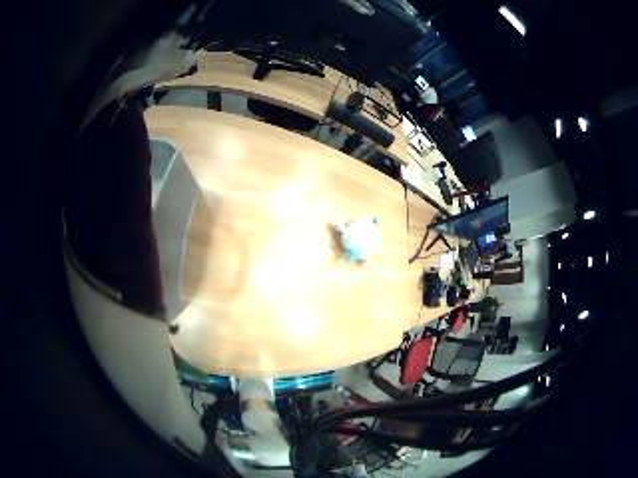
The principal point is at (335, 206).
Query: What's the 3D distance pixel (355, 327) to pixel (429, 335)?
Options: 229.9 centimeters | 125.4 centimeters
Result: 125.4 centimeters
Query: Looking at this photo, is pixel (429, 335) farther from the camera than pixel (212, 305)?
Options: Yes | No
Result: Yes
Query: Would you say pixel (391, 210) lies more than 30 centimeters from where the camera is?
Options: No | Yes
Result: Yes
